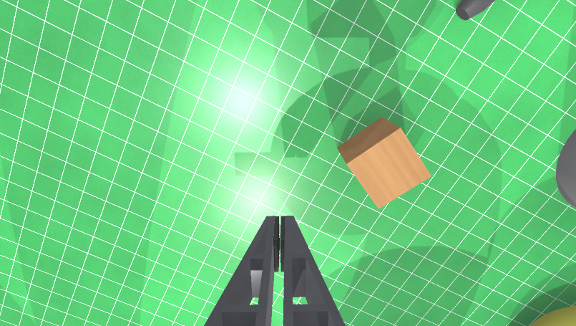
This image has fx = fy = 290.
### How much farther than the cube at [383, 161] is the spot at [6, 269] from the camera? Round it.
2in.

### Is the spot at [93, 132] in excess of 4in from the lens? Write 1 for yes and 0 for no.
1

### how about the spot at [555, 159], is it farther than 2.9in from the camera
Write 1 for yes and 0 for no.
1

